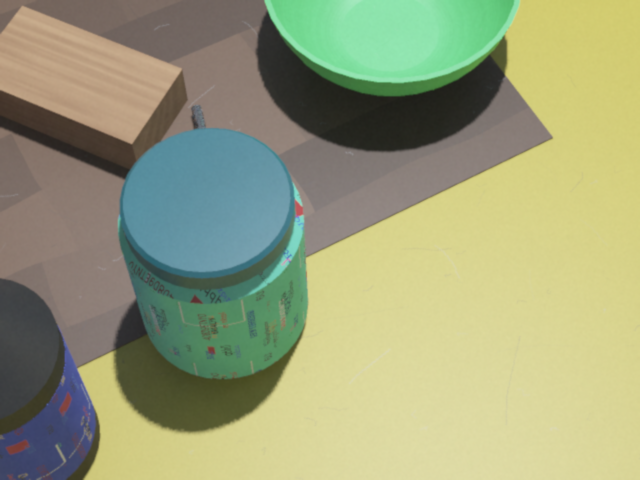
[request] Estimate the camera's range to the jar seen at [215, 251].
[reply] 564 mm
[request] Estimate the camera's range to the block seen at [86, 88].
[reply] 707 mm
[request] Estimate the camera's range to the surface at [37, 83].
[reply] 709 mm
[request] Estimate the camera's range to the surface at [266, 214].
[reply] 573 mm
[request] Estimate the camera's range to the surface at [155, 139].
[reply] 716 mm
